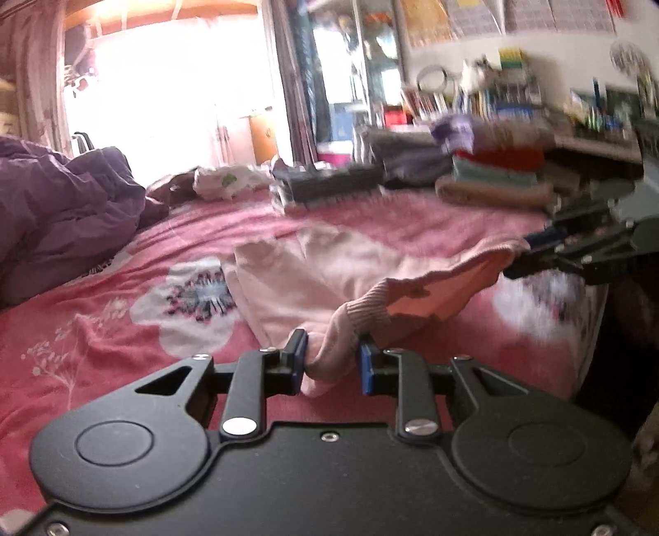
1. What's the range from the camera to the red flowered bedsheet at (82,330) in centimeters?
About 29.0 cm
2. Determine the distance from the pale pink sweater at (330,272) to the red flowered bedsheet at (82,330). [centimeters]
About 32.9 cm
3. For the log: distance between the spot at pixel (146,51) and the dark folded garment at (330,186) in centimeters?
About 347.2 cm
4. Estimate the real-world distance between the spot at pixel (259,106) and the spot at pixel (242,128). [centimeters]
About 36.2 cm
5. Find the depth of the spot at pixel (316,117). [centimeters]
About 214.7 cm
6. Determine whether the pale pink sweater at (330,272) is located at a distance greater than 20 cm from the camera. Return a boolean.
True
